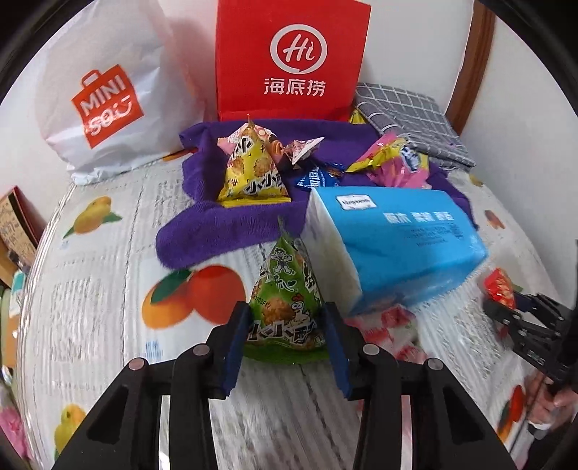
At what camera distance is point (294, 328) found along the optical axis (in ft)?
0.36

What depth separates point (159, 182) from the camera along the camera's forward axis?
0.23 meters

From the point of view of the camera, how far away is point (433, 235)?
0.431 feet

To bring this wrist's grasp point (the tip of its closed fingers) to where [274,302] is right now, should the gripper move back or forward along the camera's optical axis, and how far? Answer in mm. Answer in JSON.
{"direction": "back", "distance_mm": 22}

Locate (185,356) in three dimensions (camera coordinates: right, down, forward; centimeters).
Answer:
(-3.7, 3.9, 7.0)

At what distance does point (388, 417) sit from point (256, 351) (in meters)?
0.09

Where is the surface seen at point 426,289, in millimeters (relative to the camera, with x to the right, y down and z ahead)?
(104, 28, 137)

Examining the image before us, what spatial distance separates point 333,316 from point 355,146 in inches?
12.44

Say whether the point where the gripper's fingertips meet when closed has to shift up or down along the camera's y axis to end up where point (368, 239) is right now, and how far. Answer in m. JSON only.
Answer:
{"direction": "up", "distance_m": 0.042}

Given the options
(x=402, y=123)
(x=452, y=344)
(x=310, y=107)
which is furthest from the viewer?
(x=402, y=123)

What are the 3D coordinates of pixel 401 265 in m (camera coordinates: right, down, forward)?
(0.067, 0.009, 0.115)

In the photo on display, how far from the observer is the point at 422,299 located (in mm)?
152

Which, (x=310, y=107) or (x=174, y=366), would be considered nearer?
(x=174, y=366)

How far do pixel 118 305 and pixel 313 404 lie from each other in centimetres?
15.9

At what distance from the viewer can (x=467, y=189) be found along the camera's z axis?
32.5cm

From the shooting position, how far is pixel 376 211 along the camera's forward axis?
0.14 m

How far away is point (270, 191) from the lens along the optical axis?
193mm

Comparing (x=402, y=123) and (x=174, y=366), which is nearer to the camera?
(x=174, y=366)

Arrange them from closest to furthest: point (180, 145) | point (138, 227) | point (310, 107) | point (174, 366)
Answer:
point (174, 366), point (138, 227), point (180, 145), point (310, 107)

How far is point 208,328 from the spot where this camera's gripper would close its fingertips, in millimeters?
55

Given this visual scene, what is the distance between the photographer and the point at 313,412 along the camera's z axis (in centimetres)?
10.9

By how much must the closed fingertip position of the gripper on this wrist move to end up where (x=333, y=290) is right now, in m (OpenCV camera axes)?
(0.031, -0.010, 0.005)

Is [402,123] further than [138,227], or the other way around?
[402,123]

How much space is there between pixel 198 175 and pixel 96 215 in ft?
0.47

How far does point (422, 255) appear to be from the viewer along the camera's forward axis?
0.12 meters

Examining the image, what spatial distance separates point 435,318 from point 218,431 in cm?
18.7

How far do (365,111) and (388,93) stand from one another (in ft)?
0.51
